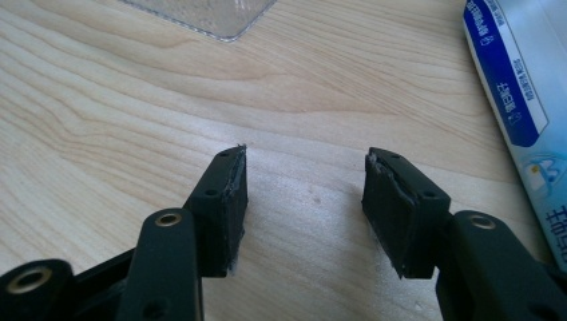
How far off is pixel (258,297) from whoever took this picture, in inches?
3.7 in.

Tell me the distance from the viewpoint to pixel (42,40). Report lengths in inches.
6.1 in.

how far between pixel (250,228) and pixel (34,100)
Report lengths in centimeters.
12.0 cm.

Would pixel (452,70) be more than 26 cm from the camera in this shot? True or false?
False.

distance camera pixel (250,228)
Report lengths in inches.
4.1 in.

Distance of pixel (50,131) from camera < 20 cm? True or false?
True.

